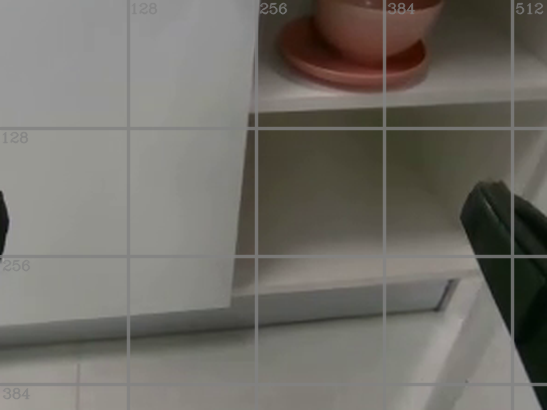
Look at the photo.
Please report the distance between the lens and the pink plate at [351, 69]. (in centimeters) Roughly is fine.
70 centimetres
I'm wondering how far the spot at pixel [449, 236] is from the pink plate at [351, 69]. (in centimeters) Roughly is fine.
35 centimetres
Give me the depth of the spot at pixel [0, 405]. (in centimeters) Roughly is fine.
76 centimetres
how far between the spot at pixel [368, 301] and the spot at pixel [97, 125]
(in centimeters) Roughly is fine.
53 centimetres
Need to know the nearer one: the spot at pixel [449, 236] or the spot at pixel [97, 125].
the spot at pixel [97, 125]
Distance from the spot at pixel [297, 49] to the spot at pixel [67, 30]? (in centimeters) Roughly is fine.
28 centimetres
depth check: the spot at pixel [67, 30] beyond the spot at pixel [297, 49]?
no
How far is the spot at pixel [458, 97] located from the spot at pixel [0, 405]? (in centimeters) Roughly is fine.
69 centimetres
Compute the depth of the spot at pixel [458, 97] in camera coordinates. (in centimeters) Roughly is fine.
72 centimetres
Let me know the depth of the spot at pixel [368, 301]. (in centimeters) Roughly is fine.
95 centimetres
